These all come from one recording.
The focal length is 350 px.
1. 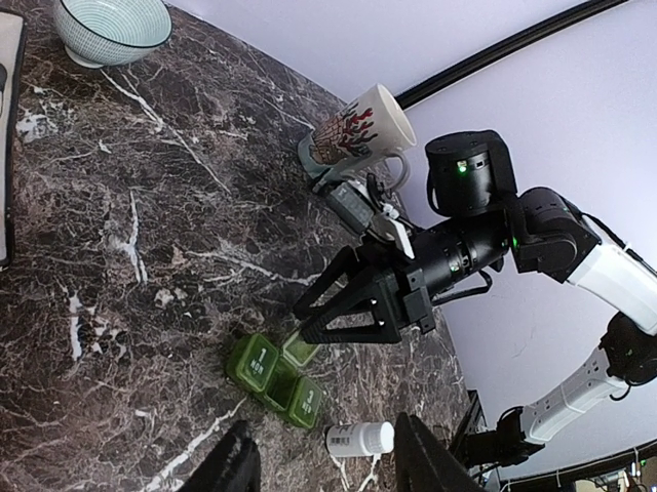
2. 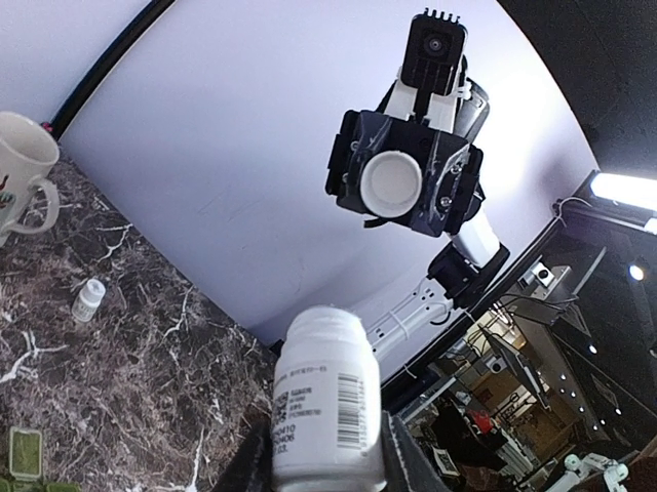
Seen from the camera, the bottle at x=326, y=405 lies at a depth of 8.1 cm.
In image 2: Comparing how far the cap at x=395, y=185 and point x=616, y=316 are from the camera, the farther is point x=616, y=316.
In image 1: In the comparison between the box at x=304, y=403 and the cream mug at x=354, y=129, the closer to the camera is the box.
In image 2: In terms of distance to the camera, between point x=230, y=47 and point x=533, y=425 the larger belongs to point x=533, y=425.
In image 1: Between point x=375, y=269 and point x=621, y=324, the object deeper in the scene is point x=621, y=324.
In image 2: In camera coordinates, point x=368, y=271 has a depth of 77.2 cm.
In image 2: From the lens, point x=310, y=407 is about 8.1 cm away.
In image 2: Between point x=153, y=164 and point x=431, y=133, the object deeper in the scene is point x=153, y=164.
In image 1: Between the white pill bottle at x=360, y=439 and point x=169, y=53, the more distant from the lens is point x=169, y=53.
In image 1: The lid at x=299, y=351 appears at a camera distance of 28.3 cm.
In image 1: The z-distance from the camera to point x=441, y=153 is 26.0 cm.
